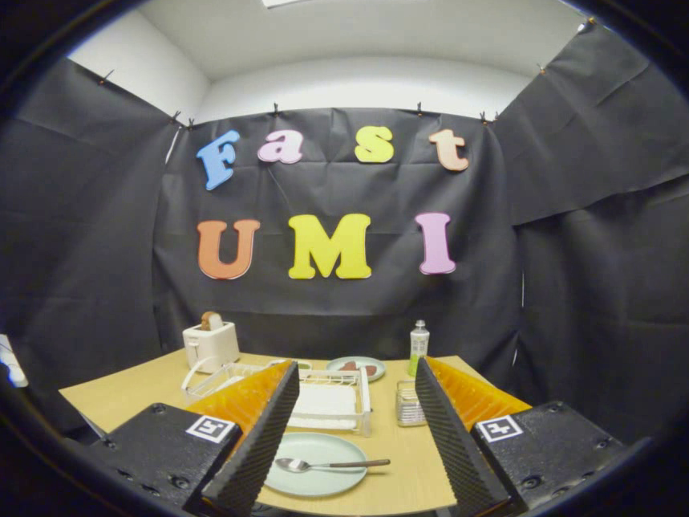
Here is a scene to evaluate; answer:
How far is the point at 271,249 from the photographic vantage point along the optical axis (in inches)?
41.50

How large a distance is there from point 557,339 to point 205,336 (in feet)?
4.01

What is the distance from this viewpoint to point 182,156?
108.9 centimetres

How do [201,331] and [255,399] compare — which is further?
[201,331]

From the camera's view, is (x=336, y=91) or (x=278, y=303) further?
(x=336, y=91)

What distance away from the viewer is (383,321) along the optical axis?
1009 mm

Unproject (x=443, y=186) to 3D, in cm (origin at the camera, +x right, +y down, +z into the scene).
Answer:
(45.0, -38.2, 108.9)

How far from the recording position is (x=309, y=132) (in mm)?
1129

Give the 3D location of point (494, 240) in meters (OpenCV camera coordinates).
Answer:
(0.671, -0.095, 1.020)

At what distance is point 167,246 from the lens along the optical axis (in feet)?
3.36

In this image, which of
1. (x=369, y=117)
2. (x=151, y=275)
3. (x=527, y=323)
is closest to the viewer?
(x=527, y=323)

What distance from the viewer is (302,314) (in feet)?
3.33

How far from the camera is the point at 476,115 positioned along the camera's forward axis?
3.824ft

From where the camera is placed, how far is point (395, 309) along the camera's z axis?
3.319ft

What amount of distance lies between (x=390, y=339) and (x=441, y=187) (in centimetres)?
80.2

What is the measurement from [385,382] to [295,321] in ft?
1.59

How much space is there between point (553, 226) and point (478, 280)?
431 mm
